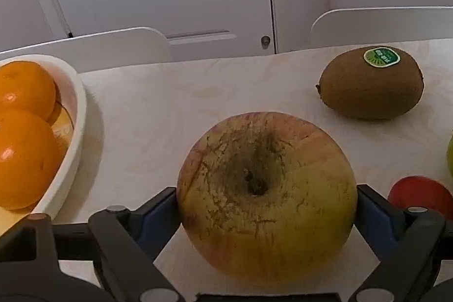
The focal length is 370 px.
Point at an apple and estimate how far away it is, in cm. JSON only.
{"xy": [265, 187], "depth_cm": 12.2}
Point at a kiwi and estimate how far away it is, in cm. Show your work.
Position in the image: (358, 89)
Edge pixels: (319, 83), (423, 83)
Size in the image = 423 - 319 = 104 px
Actual size ≈ 6.3 cm
Distance from the camera = focal length · actual size / size in the image = 370 · 6.3 / 104 = 22.4 cm
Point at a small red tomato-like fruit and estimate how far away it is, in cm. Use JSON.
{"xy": [410, 191], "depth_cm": 15.8}
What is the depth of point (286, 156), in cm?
12.7
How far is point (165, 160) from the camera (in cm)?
20.9
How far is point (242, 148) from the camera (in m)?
0.130
